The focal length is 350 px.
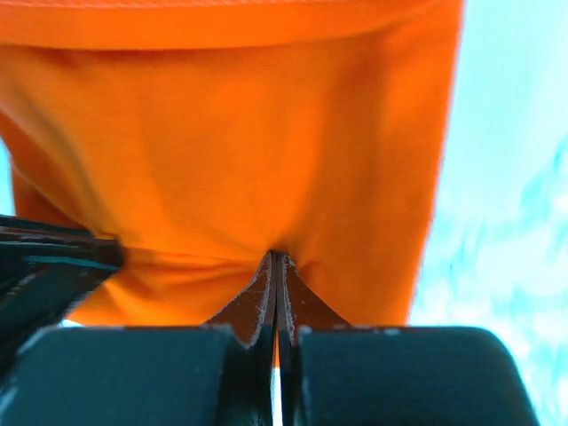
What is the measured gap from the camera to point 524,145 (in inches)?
4.93

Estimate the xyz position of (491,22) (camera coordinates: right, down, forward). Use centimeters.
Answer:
(7.0, -6.4, 11.4)

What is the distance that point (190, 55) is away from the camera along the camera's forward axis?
0.12 metres

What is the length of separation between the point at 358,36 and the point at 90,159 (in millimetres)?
114

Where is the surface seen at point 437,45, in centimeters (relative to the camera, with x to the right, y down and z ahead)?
(5.0, -5.5, 11.2)

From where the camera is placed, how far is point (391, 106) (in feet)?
0.39

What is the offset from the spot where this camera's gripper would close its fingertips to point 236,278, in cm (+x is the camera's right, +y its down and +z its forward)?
(-1.8, 0.8, 0.4)

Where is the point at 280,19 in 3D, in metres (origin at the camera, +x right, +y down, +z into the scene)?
(-0.001, -0.064, 0.114)

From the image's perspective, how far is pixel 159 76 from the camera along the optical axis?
0.13m

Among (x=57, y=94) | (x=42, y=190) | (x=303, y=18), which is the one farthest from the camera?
(x=42, y=190)

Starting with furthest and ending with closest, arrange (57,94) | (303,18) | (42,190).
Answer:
(42,190)
(57,94)
(303,18)

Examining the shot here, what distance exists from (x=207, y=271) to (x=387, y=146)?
9.2cm

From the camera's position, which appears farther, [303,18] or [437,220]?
[437,220]

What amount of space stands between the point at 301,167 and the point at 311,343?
0.10 metres

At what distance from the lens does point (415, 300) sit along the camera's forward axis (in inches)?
6.06

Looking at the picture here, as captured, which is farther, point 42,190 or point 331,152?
point 42,190

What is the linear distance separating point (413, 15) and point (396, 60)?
1.4 centimetres

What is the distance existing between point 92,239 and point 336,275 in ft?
0.34

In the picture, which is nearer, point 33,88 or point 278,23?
point 278,23

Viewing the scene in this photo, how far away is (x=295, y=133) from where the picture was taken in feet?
0.42

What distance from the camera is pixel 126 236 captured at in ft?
0.51

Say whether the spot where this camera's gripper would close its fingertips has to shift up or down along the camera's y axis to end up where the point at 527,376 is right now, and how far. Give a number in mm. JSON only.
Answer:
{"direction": "down", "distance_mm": 54}

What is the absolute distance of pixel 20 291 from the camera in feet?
0.40

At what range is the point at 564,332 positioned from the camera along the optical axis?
14.7cm

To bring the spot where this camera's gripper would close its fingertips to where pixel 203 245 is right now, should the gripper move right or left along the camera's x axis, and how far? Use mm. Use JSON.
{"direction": "left", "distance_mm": 32}

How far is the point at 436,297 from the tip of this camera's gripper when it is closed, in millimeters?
72

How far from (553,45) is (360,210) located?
0.08 meters
